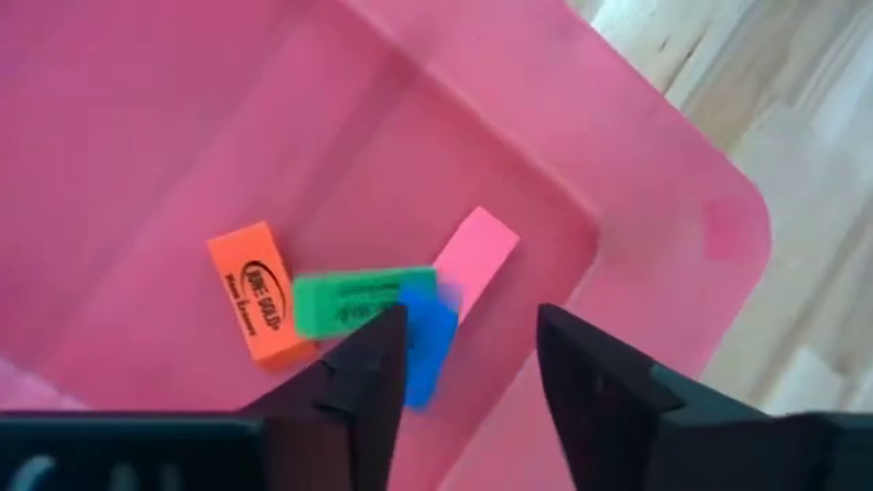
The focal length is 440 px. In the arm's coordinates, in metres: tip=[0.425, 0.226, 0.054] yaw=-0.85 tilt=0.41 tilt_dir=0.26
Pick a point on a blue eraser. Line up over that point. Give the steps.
Blue eraser: pixel (431, 307)
Where the gripper would land: (441, 306)
Offset right in the picture ≈ -0.004 m
Offset up in the picture ≈ 0.000 m
Picture right, in the arm's axes = (cos(yaw), sin(yaw)) = (cos(-0.85), sin(-0.85)) = (0.660, -0.751)
Picture up, in the arm's axes = (-sin(yaw), cos(yaw)) = (0.751, 0.660)
Move = offset right × picture right + offset up × picture up = -0.004 × (0.660, -0.751) + 0.000 × (0.751, 0.660) = (-0.003, 0.003) m
New position = tip + move = (0.425, 0.226) + (-0.003, 0.003) = (0.422, 0.229) m
Length of the move = √((-0.003)² + 0.003²) = 0.004 m
Lined up already (within 0.02 m)? 0.004 < 0.02, so yes
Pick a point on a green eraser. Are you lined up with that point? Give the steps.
Green eraser: pixel (341, 299)
Where the gripper would land: (441, 306)
Offset right in the picture ≈ -0.036 m
Offset up in the picture ≈ 0.003 m
Picture right, in the arm's axes = (cos(yaw), sin(yaw)) = (cos(-0.85), sin(-0.85)) = (0.660, -0.751)
Picture up, in the arm's axes = (-sin(yaw), cos(yaw)) = (0.751, 0.660)
Move = offset right × picture right + offset up × picture up = -0.036 × (0.660, -0.751) + 0.003 × (0.751, 0.660) = (-0.022, 0.029) m
New position = tip + move = (0.425, 0.226) + (-0.022, 0.029) = (0.403, 0.255) m
Length of the move = √((-0.022)² + 0.029²) = 0.036 m
Lined up (within 0.02 m)? 0.036 ≥ 0.02, so no
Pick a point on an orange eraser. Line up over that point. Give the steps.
Orange eraser: pixel (243, 251)
Where the gripper would land: (441, 306)
Offset right in the picture ≈ -0.069 m
Offset up in the picture ≈ 0.019 m
Picture right, in the arm's axes = (cos(yaw), sin(yaw)) = (cos(-0.85), sin(-0.85)) = (0.660, -0.751)
Picture up, in the arm's axes = (-sin(yaw), cos(yaw)) = (0.751, 0.660)
Move = offset right × picture right + offset up × picture up = -0.069 × (0.660, -0.751) + 0.019 × (0.751, 0.660) = (-0.031, 0.064) m
New position = tip + move = (0.425, 0.226) + (-0.031, 0.064) = (0.394, 0.290) m
Length of the move = √((-0.031)² + 0.064²) = 0.071 m
Lined up already (within 0.02 m)? 0.071 ≥ 0.02, so no
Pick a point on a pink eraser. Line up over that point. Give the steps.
Pink eraser: pixel (480, 246)
Where the gripper would land: (441, 306)
Offset right in the picture ≈ 0.016 m
Offset up in the picture ≈ 0.022 m
Picture right, in the arm's axes = (cos(yaw), sin(yaw)) = (cos(-0.85), sin(-0.85)) = (0.660, -0.751)
Picture up, in the arm's axes = (-sin(yaw), cos(yaw)) = (0.751, 0.660)
Move = offset right × picture right + offset up × picture up = 0.016 × (0.660, -0.751) + 0.022 × (0.751, 0.660) = (0.027, 0.003) m
New position = tip + move = (0.425, 0.226) + (0.027, 0.003) = (0.452, 0.229) m
Length of the move = √(0.027² + 0.003²) = 0.027 m
Lined up already (within 0.02 m)? 0.027 ≥ 0.02, so no
